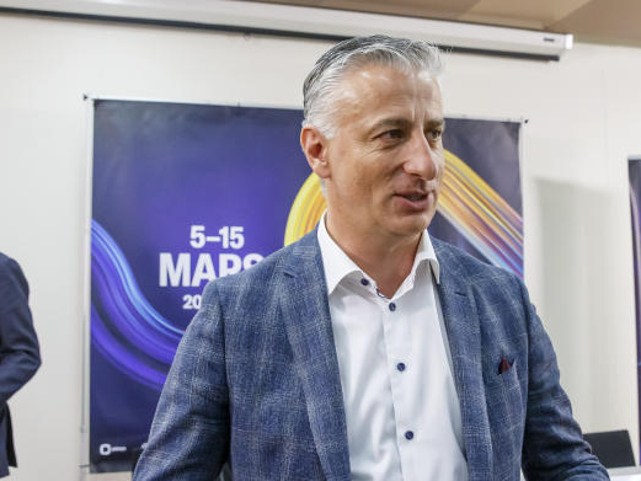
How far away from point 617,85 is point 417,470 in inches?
169

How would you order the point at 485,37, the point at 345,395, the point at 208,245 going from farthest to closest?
the point at 485,37 > the point at 208,245 > the point at 345,395

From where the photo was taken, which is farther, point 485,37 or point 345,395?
point 485,37

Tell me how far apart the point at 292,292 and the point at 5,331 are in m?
2.13

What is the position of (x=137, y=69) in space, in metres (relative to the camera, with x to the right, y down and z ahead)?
(-0.93, -0.87, 4.09)

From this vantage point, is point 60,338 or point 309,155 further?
point 60,338

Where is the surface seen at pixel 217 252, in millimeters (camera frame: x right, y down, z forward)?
(-479, 58, 3716)

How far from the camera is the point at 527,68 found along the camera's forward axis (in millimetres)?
4691

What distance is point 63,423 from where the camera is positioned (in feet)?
12.6

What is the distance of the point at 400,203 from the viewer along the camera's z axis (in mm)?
1202

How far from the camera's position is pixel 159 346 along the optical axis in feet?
11.8

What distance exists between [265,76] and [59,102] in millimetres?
1049

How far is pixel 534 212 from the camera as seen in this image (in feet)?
15.3

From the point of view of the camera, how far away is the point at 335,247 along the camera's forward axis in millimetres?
1275

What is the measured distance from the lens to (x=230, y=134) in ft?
12.4

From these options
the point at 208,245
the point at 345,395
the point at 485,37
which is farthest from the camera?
the point at 485,37

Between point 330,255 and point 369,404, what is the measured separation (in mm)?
250

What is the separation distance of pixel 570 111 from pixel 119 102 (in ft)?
8.83

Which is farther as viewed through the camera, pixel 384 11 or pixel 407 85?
pixel 384 11

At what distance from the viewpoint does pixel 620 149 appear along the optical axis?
15.8ft

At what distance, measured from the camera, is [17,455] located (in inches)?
150

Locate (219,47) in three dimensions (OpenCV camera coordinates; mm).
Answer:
(-530, -1027, 4220)

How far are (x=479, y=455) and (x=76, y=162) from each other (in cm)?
322
